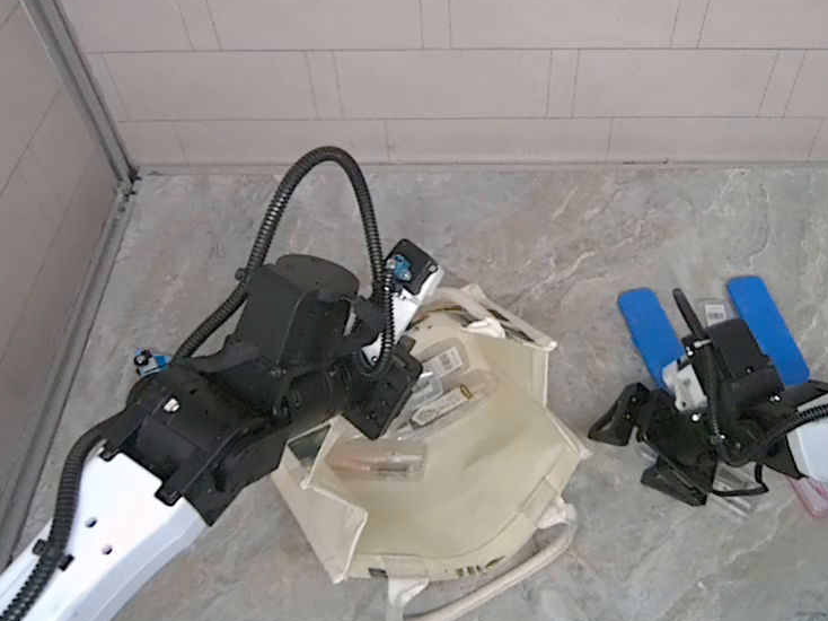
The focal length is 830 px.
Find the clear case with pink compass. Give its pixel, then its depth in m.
(353, 461), 0.882 m
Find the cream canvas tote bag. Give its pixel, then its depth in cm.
(463, 503), 83.2 cm
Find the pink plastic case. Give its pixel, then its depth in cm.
(816, 496), 88.1 cm
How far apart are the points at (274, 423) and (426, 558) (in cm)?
30.1
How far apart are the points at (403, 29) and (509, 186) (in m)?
0.269
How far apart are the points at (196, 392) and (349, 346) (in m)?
0.141
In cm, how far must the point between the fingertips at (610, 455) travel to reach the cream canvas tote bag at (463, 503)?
17.5
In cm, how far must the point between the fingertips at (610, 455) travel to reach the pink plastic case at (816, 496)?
21.9
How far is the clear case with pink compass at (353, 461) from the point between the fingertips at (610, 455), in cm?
27.7
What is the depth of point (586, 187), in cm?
119.5
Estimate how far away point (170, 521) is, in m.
0.441
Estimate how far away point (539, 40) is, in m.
1.092
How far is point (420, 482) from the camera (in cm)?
86.8
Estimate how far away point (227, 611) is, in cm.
81.9
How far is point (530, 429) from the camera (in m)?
0.840
